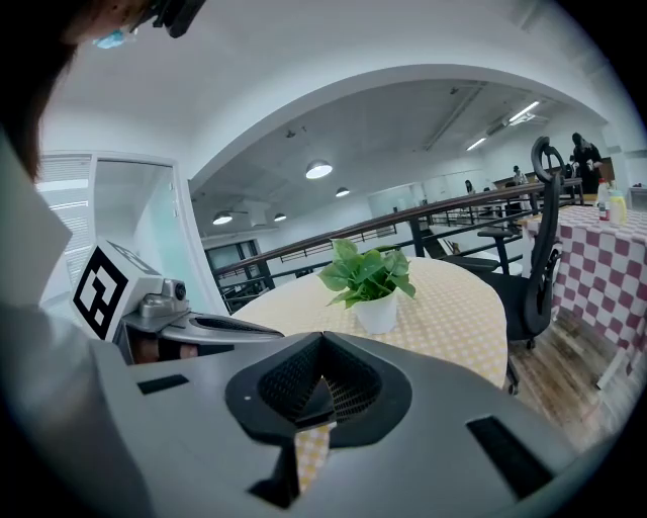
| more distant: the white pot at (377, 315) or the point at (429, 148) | the point at (429, 148) |
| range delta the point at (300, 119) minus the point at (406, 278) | 76.6in |
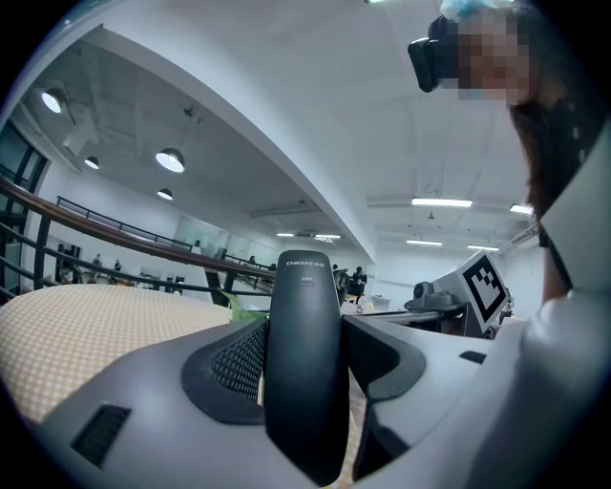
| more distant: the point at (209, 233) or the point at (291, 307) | the point at (209, 233) |
